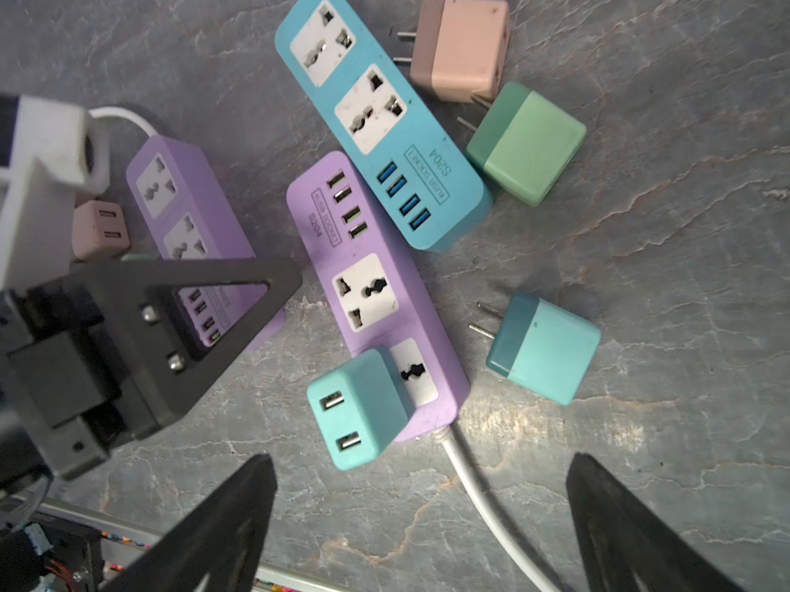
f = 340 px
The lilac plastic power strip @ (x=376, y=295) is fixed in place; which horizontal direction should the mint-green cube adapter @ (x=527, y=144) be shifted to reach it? left
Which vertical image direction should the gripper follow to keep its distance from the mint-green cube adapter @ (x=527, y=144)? down
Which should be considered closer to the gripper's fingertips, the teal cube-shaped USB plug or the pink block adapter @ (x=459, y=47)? teal cube-shaped USB plug
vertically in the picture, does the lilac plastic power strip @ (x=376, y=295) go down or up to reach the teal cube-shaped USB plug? down
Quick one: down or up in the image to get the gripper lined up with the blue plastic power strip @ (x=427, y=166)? up
